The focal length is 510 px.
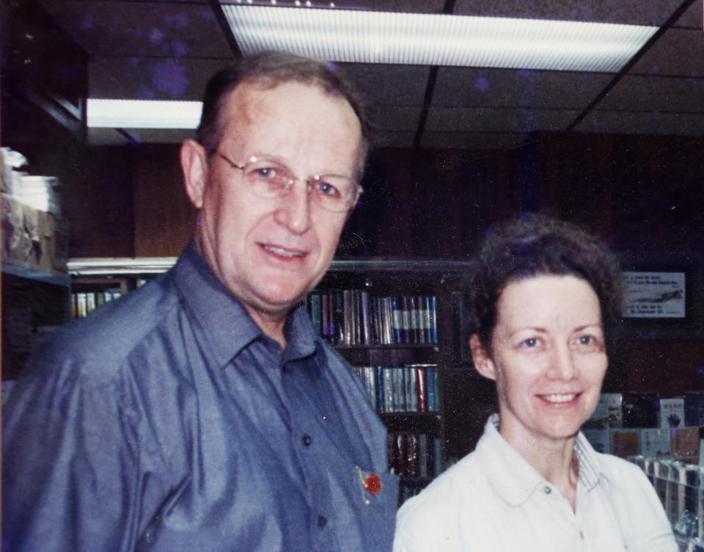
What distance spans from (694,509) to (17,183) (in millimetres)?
1725

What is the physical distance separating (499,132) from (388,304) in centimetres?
153

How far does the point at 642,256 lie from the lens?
11.8 ft

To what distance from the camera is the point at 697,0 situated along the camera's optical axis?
221 centimetres

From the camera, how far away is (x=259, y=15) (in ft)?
7.66

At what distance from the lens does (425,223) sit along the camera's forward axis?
3.81 metres

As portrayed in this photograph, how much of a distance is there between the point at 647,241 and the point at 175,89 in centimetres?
335

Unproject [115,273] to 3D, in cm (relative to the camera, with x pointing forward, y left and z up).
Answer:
(292, 135, 1)

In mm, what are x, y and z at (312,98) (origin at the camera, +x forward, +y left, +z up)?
(962, 75, 333)

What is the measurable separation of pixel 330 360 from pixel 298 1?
174cm

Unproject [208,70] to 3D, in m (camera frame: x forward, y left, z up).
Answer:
(2.84, 0.80, 1.14)

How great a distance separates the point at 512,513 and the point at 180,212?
317 cm

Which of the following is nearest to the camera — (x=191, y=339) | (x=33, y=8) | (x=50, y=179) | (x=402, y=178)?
(x=191, y=339)

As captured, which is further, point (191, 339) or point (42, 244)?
point (42, 244)

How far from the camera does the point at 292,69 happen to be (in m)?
0.98

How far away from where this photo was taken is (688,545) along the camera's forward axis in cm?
117

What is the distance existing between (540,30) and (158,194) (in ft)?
8.70

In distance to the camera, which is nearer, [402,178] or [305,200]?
[305,200]

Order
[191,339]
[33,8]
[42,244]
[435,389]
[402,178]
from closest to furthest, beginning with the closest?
[191,339], [42,244], [33,8], [435,389], [402,178]

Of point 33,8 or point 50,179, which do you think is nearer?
point 50,179

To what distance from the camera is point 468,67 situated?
2.83m

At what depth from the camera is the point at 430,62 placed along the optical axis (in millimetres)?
2771

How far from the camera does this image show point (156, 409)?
0.78 m
